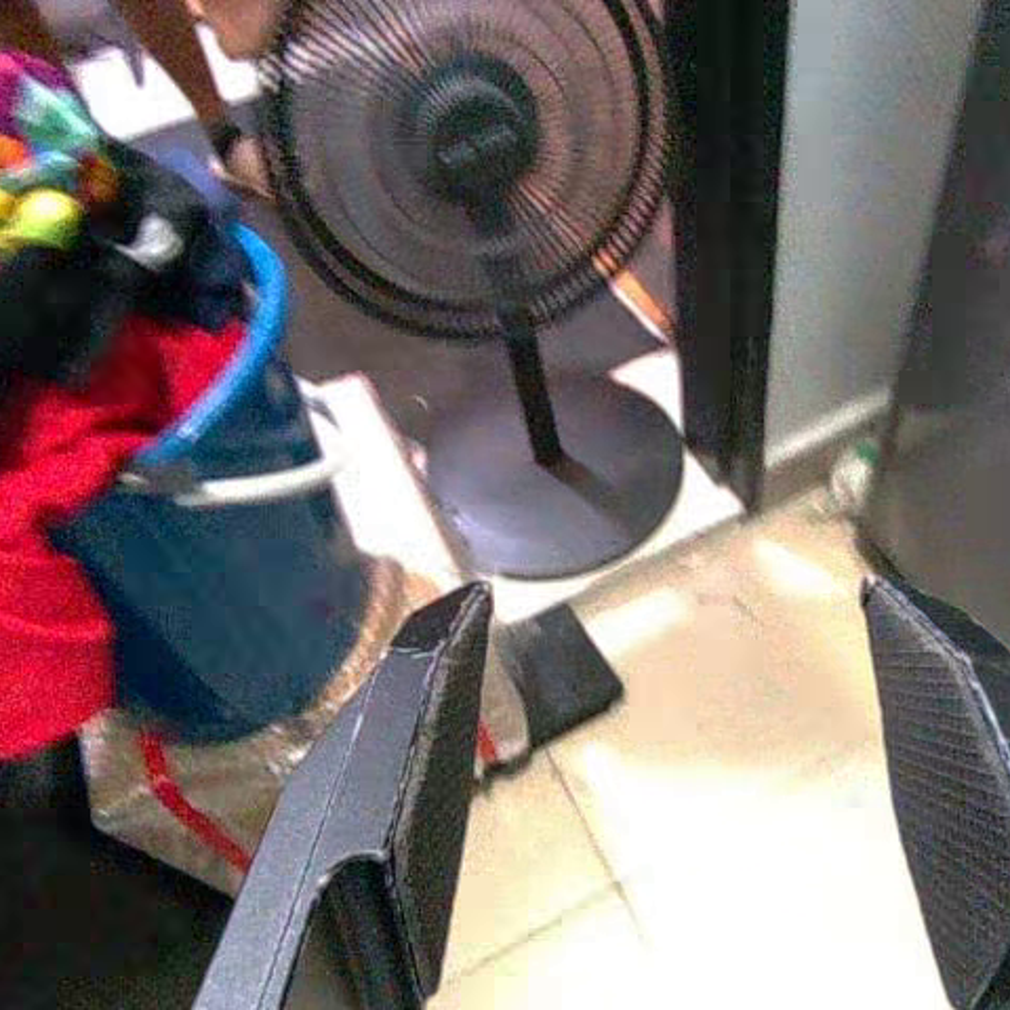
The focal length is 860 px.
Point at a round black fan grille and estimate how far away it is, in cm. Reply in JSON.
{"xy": [367, 78], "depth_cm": 62.1}
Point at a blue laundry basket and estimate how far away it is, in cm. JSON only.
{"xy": [221, 562], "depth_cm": 46.9}
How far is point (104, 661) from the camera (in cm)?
37.8
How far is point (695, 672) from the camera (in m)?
0.970
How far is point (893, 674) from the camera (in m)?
0.109
